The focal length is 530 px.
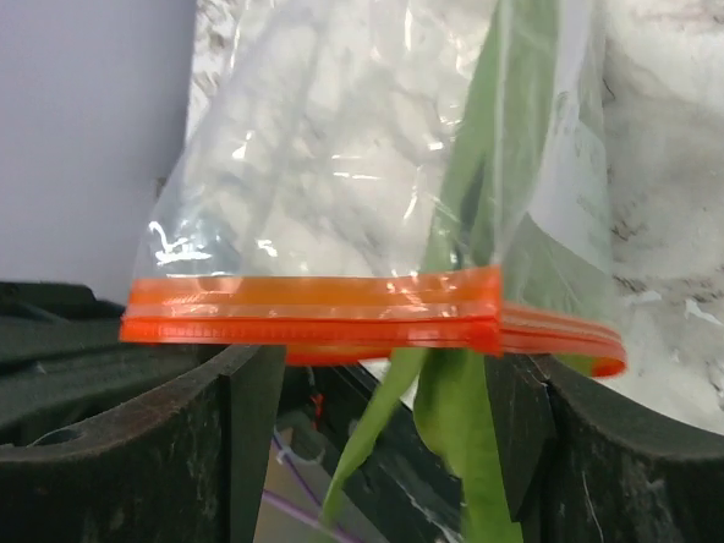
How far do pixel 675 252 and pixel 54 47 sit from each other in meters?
0.52

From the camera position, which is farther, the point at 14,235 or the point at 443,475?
the point at 14,235

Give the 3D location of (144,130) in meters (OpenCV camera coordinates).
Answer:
(-0.226, -0.148, 0.575)

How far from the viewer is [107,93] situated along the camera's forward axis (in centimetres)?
53.1

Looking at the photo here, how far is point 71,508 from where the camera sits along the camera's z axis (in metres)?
0.06

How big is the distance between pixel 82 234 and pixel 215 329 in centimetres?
53.8

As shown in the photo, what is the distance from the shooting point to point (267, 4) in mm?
424

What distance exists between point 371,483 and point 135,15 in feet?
1.55

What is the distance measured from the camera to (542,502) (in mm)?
91

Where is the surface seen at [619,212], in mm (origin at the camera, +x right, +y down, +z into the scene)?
(129, -30, 254)

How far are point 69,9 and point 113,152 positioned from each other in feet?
0.45

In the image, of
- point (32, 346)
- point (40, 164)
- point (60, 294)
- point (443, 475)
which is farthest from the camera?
point (40, 164)

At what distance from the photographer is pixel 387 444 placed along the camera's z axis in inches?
16.45

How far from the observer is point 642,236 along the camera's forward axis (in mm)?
248

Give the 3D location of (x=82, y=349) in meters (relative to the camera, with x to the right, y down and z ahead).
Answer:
(-0.068, 0.019, 0.136)

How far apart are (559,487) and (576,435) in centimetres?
1.2

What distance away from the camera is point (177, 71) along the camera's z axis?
1.846 feet

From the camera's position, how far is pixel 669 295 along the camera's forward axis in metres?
0.24

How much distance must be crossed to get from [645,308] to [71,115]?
1.710ft

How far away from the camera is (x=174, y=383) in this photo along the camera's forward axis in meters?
0.10

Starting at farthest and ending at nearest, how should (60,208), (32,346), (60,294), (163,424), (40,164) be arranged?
(60,208)
(40,164)
(60,294)
(32,346)
(163,424)

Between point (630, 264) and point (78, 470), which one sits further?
point (630, 264)

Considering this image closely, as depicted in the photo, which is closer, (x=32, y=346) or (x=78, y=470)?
(x=78, y=470)
